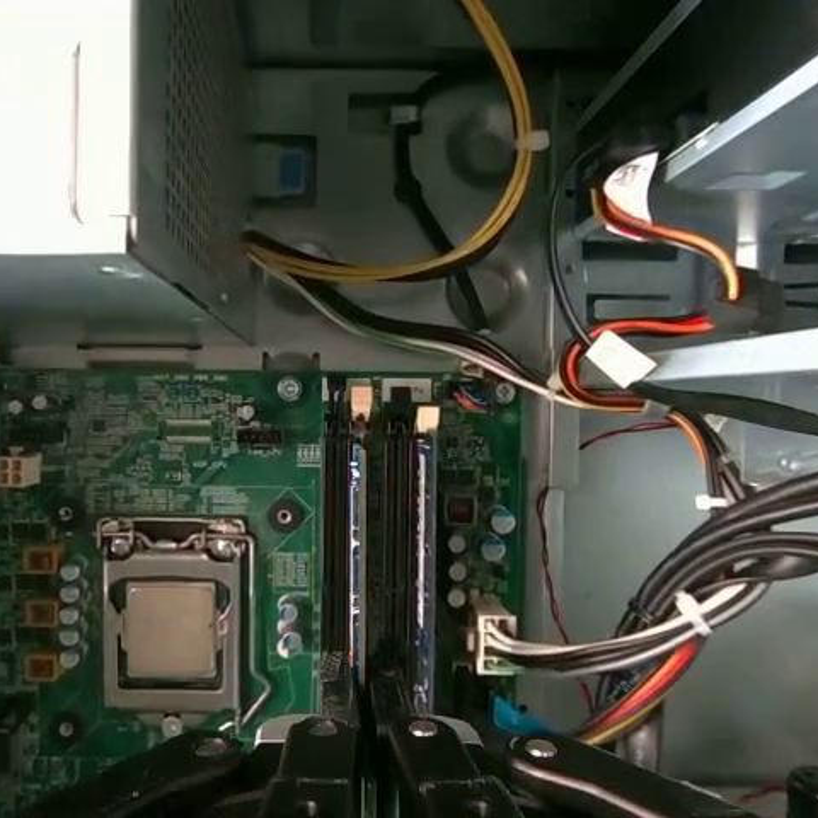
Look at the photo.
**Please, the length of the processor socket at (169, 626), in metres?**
Probably 0.066 metres.

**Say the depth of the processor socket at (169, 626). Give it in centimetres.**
Estimated at 22.7 centimetres.

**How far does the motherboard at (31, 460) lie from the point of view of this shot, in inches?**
9.0 inches or so.

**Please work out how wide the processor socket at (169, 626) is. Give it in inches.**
Somewhere near 1.8 inches.

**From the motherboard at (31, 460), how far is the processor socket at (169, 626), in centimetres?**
Straight line: 7.3 centimetres.

